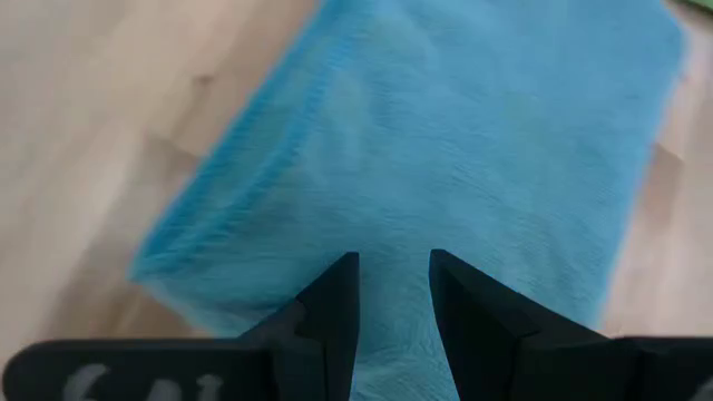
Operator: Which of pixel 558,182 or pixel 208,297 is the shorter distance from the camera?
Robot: pixel 208,297
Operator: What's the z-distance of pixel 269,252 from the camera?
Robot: 11 cm
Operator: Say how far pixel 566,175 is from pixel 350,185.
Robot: 10 cm
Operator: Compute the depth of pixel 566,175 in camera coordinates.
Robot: 15 cm
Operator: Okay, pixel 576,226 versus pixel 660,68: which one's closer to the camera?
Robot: pixel 576,226
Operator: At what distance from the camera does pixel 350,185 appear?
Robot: 12 cm
